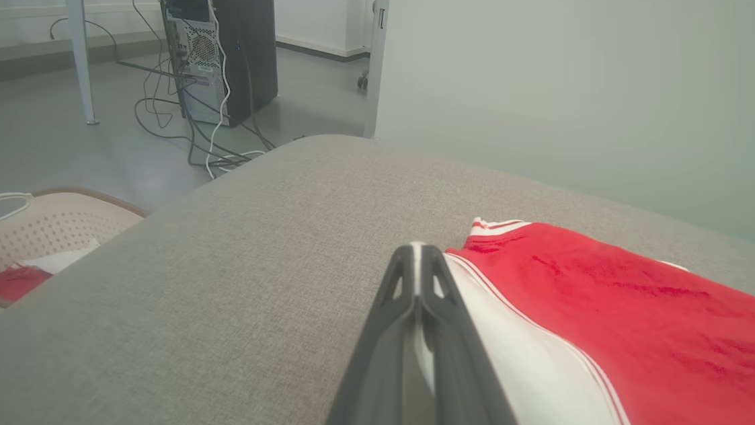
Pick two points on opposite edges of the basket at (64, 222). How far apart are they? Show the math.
Actual size ≈ 11.9 cm
Edge pixels: (55, 189), (72, 250)
Size in pixels = √((72 − 55)² + (250 − 189)²) = 63 px
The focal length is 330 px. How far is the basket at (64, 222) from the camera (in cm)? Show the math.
Distance = focal length × actual size ÷ size in pixels = 330 × 11.9 ÷ 63 = 62.3 cm
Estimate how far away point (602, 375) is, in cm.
18.5
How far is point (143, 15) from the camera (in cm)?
181.0
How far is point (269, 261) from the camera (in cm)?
23.3
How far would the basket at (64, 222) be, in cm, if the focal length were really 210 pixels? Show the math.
Distance = focal length × actual size ÷ size in pixels = 210 × 11.9 ÷ 63 = 39.7 cm
